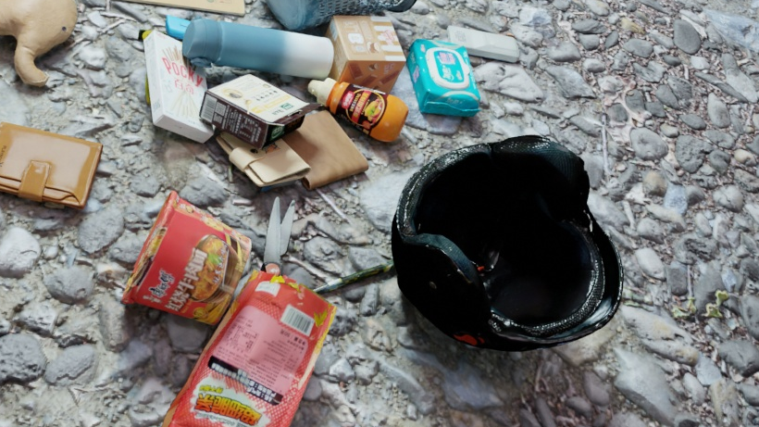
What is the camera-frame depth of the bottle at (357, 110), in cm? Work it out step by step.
Edges: (307, 88), (404, 124)
Actual size across the view: about 14.9 cm
Size in pixels = sqrt((404 - 307)^2 + (124 - 88)^2) = 103 px
Focal length: about 850 px
Distance from the camera = focal length * actual size / size in pixels = 850 * 14.9 / 103 = 123.0 cm
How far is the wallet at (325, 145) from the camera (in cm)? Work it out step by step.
Edges: (308, 115), (338, 180)
Actual size across the view: about 10.1 cm
Size in pixels = sqrt((338 - 308)^2 + (180 - 115)^2) = 72 px
Distance from the camera = focal length * actual size / size in pixels = 850 * 10.1 / 72 = 119.2 cm
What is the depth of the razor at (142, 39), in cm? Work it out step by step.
Edges: (149, 28), (146, 102)
Actual size across the view: about 10.5 cm
Size in pixels = sqrt((149 - 146)^2 + (102 - 28)^2) = 74 px
Distance from the camera = focal length * actual size / size in pixels = 850 * 10.5 / 74 = 120.6 cm
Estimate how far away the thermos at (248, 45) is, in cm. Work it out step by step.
Edges: (181, 39), (333, 56)
Actual size across the view: about 22.0 cm
Size in pixels = sqrt((333 - 181)^2 + (56 - 39)^2) = 153 px
Distance from the camera = focal length * actual size / size in pixels = 850 * 22.0 / 153 = 122.2 cm
